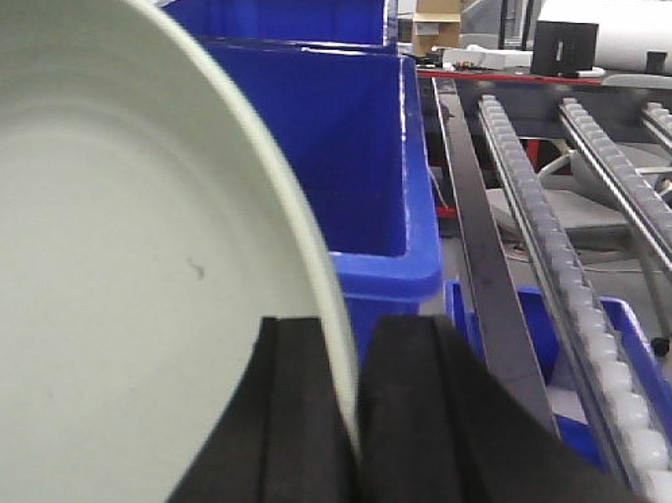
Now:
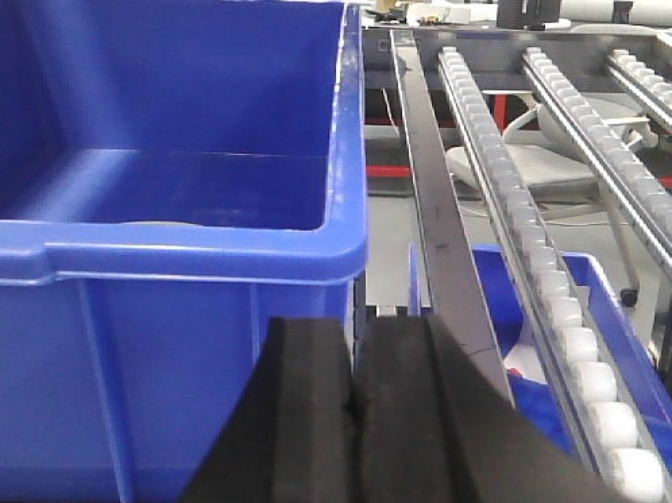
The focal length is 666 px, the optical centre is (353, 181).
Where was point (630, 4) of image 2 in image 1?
[664, 55]
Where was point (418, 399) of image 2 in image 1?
on the gripper
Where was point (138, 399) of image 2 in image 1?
hidden
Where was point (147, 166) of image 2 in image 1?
hidden
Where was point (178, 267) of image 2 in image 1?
hidden
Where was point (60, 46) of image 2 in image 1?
hidden
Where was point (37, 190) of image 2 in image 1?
hidden
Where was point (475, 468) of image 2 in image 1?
on the gripper
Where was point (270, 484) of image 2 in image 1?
on the gripper
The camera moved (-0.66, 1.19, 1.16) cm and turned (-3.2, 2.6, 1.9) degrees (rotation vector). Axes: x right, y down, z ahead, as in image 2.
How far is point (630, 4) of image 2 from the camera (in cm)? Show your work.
In image 1: (664, 55)
Lens distortion: small
Corrected for the turn = (664, 55) rotated by (3.2, -2.6, -1.9) degrees = (627, 9)
Parallax in y = 9 - 4 = 5 px, too small to triangulate
Depth by eye ≈ 254.5 cm
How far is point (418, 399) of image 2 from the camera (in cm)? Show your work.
In image 1: it moves with the camera, so can't triangulate
Depth by eye ≈ 9.2 cm
